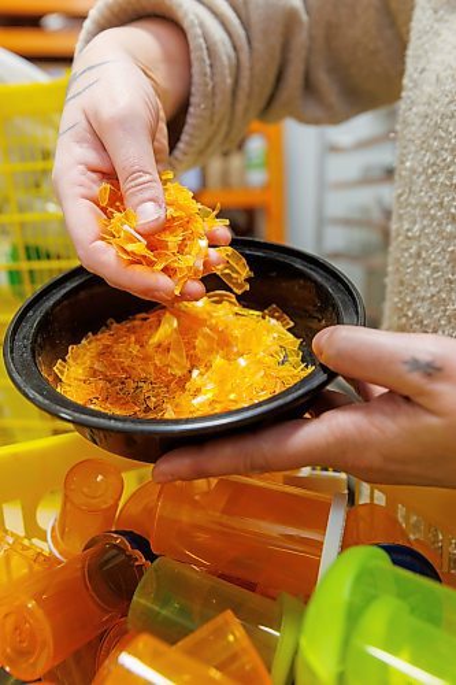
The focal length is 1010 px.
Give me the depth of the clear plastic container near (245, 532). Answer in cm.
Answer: about 44.4 cm
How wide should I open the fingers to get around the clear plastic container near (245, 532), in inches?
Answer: about 1.8 in
